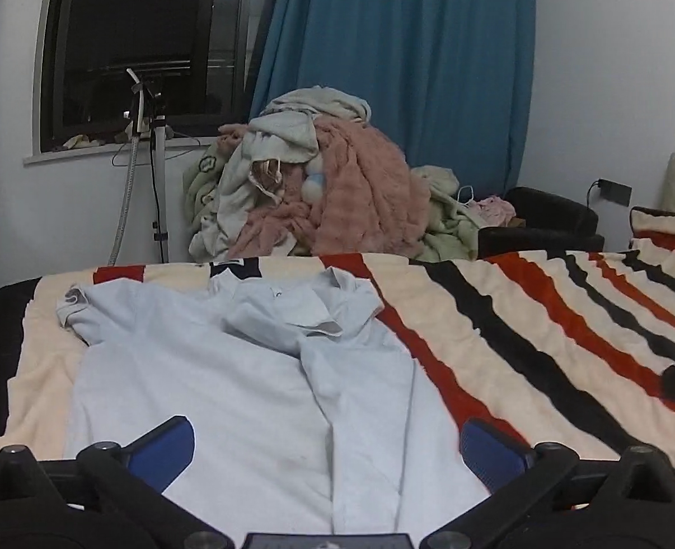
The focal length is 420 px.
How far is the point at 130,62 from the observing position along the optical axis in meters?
1.60

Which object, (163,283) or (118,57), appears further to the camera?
(118,57)

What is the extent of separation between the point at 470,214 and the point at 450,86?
80.6cm

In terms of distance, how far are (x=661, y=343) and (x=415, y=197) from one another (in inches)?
38.03

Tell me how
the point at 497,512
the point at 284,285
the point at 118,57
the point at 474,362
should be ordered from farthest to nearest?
the point at 118,57 > the point at 284,285 > the point at 474,362 > the point at 497,512

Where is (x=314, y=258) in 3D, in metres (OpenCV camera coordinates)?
(-0.043, -0.030, 0.782)

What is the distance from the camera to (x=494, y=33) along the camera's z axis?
6.164 feet

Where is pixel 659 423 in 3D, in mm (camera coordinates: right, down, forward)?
(454, 192, 423)

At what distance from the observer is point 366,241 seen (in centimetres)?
128.9

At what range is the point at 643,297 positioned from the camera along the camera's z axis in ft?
2.89

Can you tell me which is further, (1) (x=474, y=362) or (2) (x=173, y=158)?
(2) (x=173, y=158)

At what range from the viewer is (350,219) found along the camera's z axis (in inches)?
50.01

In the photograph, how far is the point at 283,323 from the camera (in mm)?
476

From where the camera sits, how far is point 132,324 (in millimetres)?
490

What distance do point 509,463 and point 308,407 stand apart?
0.32 m

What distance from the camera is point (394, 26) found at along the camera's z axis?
1712 millimetres

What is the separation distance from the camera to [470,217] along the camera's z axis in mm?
1574

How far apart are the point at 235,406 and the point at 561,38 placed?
2.37 meters

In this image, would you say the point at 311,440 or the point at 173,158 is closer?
the point at 311,440

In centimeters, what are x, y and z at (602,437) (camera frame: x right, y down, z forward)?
(32.7, 18.8, 40.5)

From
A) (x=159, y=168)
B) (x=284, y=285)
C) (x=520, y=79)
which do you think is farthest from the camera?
(x=520, y=79)

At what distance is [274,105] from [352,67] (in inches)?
18.63

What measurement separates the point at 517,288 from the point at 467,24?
1.74m
